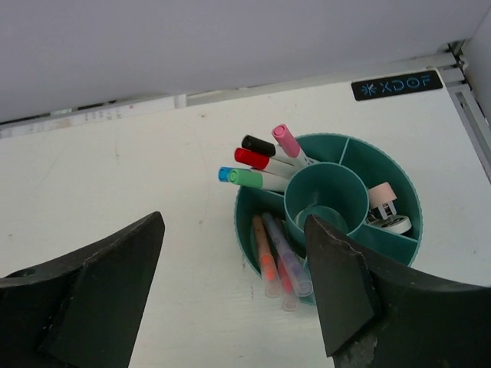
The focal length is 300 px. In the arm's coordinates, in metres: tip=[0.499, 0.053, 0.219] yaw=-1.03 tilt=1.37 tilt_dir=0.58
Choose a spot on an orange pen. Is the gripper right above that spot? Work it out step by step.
Orange pen: pixel (265, 262)
Where the gripper would land: (260, 266)
Gap right in the picture ≈ 0.004 m
Gap up in the picture ≈ 0.002 m
Picture right, in the arm's axes = (cos(yaw), sin(yaw)) = (cos(-1.03), sin(-1.03)) = (0.515, -0.857)
Picture up, in the arm's axes = (-sin(yaw), cos(yaw)) = (0.857, 0.515)
Move = gap right × picture right + gap up × picture up = 0.004 × (0.515, -0.857) + 0.002 × (0.857, 0.515) = (0.004, -0.002) m
New position = tip + move = (0.499, 0.053) + (0.004, -0.002) = (0.503, 0.051) m
Length of the move = √(0.004² + (-0.002)²) = 0.004 m
Lined up (within 0.02 m)? 0.004 < 0.02, so yes
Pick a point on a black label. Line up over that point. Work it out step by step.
Black label: pixel (398, 84)
Where the gripper would land: (260, 266)
Gap right in the picture ≈ 0.176 m
Gap up in the picture ≈ 0.254 m
Picture right, in the arm's axes = (cos(yaw), sin(yaw)) = (cos(-1.03), sin(-1.03)) = (0.515, -0.857)
Picture up, in the arm's axes = (-sin(yaw), cos(yaw)) = (0.857, 0.515)
Move = gap right × picture right + gap up × picture up = 0.176 × (0.515, -0.857) + 0.254 × (0.857, 0.515) = (0.308, -0.020) m
New position = tip + move = (0.499, 0.053) + (0.308, -0.020) = (0.807, 0.033) m
Length of the move = √(0.308² + (-0.020)²) = 0.309 m
Lined up already (within 0.02 m)? 0.309 ≥ 0.02, so no
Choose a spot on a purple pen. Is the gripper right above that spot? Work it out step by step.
Purple pen: pixel (289, 259)
Where the gripper would land: (260, 266)
Gap right in the picture ≈ 0.023 m
Gap up in the picture ≈ 0.001 m
Picture right, in the arm's axes = (cos(yaw), sin(yaw)) = (cos(-1.03), sin(-1.03)) = (0.515, -0.857)
Picture up, in the arm's axes = (-sin(yaw), cos(yaw)) = (0.857, 0.515)
Move = gap right × picture right + gap up × picture up = 0.023 × (0.515, -0.857) + 0.001 × (0.857, 0.515) = (0.013, -0.019) m
New position = tip + move = (0.499, 0.053) + (0.013, -0.019) = (0.512, 0.034) m
Length of the move = √(0.013² + (-0.019)²) = 0.023 m
Lined up (within 0.02 m)? 0.023 ≥ 0.02, so no
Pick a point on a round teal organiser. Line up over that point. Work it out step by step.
Round teal organiser: pixel (399, 174)
Where the gripper would land: (260, 266)
Gap right in the picture ≈ 0.117 m
Gap up in the picture ≈ 0.072 m
Picture right, in the arm's axes = (cos(yaw), sin(yaw)) = (cos(-1.03), sin(-1.03)) = (0.515, -0.857)
Picture up, in the arm's axes = (-sin(yaw), cos(yaw)) = (0.857, 0.515)
Move = gap right × picture right + gap up × picture up = 0.117 × (0.515, -0.857) + 0.072 × (0.857, 0.515) = (0.122, -0.063) m
New position = tip + move = (0.499, 0.053) + (0.122, -0.063) = (0.621, -0.010) m
Length of the move = √(0.122² + (-0.063)²) = 0.137 m
Lined up already (within 0.02 m)? 0.137 ≥ 0.02, so no
